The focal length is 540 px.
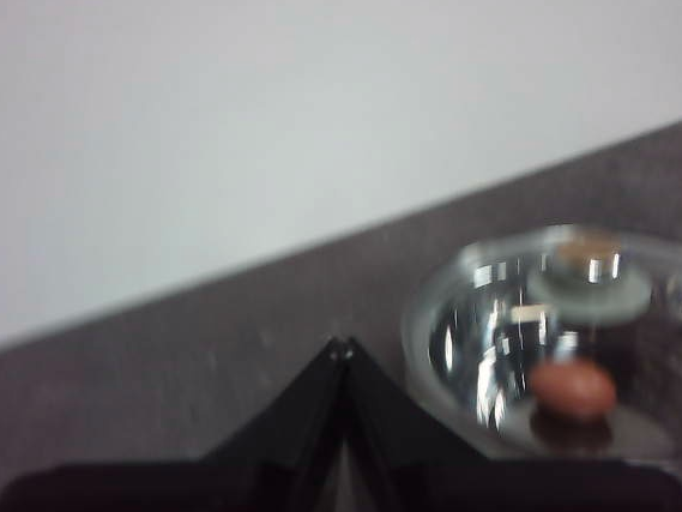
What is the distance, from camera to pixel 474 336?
438mm

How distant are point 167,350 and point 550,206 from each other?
1.907ft

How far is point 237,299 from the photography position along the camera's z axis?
749mm

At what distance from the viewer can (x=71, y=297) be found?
74.1 cm

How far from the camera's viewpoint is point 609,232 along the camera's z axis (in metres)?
0.725

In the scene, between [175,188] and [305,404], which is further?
[175,188]

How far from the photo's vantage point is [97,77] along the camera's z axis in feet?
2.097

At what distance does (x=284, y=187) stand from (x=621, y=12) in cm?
59.6

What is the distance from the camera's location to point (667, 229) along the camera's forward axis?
70.5 cm

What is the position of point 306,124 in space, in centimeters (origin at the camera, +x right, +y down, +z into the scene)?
(-4.8, -18.2, 74.6)

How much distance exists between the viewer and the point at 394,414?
0.302 ft

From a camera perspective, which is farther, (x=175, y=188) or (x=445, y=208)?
(x=445, y=208)

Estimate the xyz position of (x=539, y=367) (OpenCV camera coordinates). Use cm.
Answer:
(16.2, 9.1, 44.7)

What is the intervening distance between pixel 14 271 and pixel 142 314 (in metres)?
0.165

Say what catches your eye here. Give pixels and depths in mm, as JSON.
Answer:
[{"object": "lid", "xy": [477, 318], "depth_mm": 438}, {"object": "egg", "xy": [573, 390], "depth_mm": 414}]

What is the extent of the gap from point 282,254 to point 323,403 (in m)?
0.727

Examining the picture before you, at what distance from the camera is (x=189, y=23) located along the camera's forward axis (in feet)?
2.121

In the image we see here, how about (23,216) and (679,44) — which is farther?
(679,44)
